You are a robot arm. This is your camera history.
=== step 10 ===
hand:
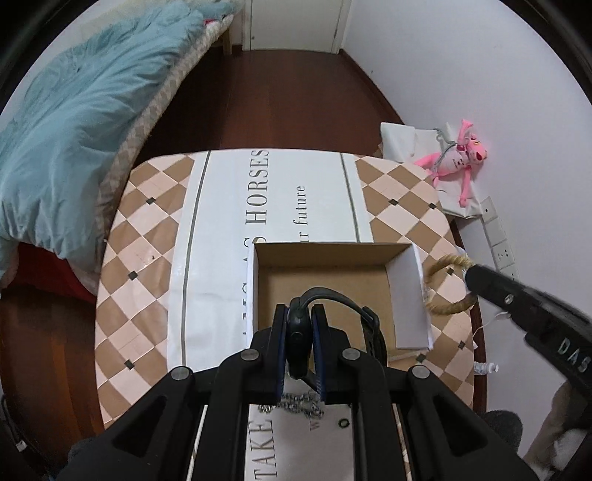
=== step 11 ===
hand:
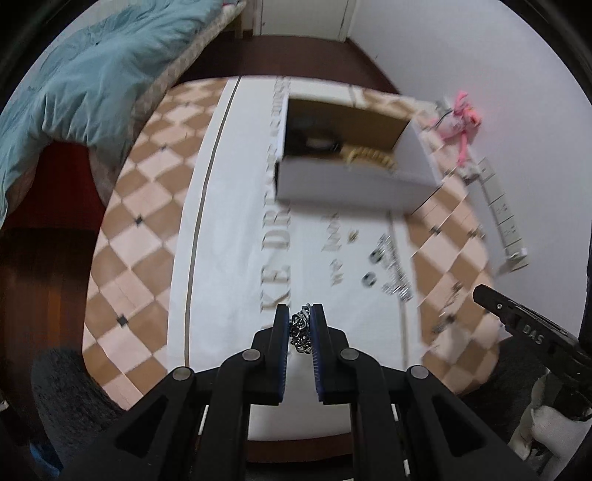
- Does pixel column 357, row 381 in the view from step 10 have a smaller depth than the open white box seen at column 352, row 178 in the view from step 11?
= yep
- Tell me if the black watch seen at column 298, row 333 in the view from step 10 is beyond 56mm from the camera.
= yep
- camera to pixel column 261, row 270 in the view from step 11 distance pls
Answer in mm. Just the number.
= 226
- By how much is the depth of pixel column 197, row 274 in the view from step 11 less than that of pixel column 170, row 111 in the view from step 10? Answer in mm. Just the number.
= 808
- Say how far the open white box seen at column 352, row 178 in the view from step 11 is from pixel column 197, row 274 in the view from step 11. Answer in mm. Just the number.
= 183
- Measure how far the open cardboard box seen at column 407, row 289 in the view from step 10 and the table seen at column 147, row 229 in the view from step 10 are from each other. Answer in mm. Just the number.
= 355
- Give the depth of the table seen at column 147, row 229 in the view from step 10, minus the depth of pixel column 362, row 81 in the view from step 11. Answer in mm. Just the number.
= -938
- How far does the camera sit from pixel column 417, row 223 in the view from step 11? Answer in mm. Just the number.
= 272
